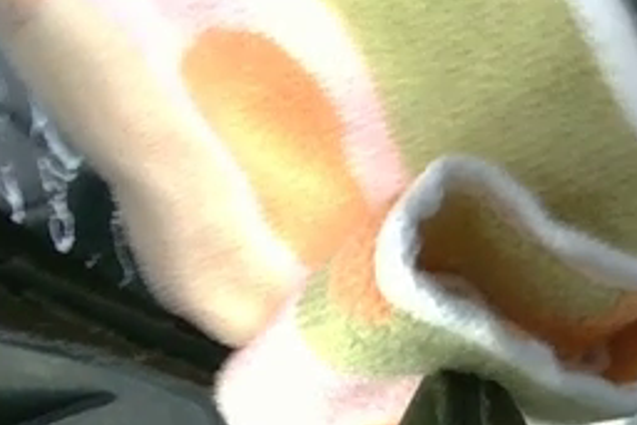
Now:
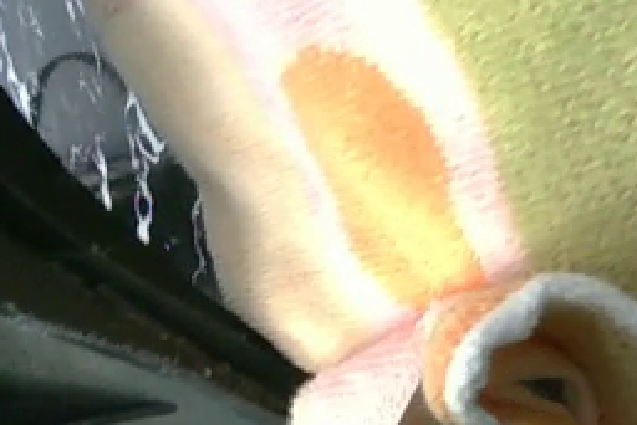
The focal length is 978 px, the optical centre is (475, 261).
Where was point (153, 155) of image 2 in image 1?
[66, 173]
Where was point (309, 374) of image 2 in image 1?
[235, 348]
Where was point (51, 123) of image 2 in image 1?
out of view
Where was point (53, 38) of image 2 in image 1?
out of view
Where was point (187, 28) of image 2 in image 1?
[96, 21]
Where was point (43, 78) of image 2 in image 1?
out of view
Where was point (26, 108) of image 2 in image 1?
out of view
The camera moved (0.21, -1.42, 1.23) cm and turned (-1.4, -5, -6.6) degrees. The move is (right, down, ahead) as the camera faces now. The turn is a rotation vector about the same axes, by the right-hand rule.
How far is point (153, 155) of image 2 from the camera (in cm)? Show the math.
Same point in image 1: (66, 173)
Lens distortion: small
Corrected for the turn = (66, 173) rotated by (1.4, 5, 6.6) degrees = (175, 112)
Parallax in y = 112 − 155 = -43 px
Pixels from centre = 112 − 261 = -149 px
Depth = (focal length × move down − pixels from centre × move ahead) / parallax = (978 × (-1.42) − (-149) × 1.23) / (-43) = (-1388.76 − (-183.27)) / (-43) = -1205.49 / (-43) = 28.0 cm
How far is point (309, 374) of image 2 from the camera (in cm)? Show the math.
Same point in image 1: (235, 348)
Lens distortion: small
Corrected for the turn = (235, 348) rotated by (1.4, 5, 6.6) degrees = (317, 300)
Parallax in y = 300 − 374 = -74 px
Pixels from centre = 300 − 261 = 39 px
Depth = (focal length × move down − pixels from centre × move ahead) / parallax = (978 × (-1.42) − 39 × 1.23) / (-74) = (-1388.76 − 47.97) / (-74) = -1436.73 / (-74) = 19.4 cm
